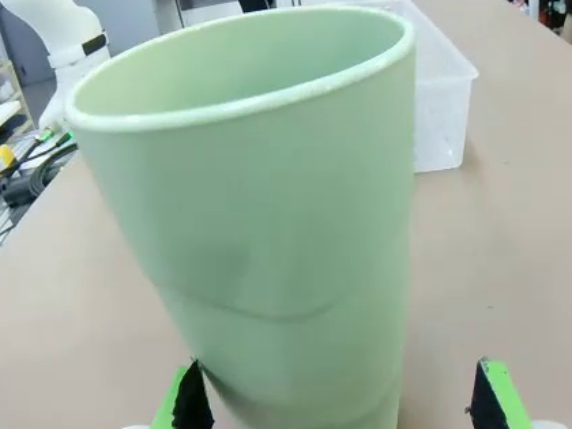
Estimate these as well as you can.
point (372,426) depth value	15.4 cm.
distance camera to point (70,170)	47.6 cm.
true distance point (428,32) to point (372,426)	35.1 cm.
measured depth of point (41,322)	29.0 cm.
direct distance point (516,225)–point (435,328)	9.9 cm.
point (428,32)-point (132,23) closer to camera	Point (428,32).
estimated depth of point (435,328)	22.9 cm.
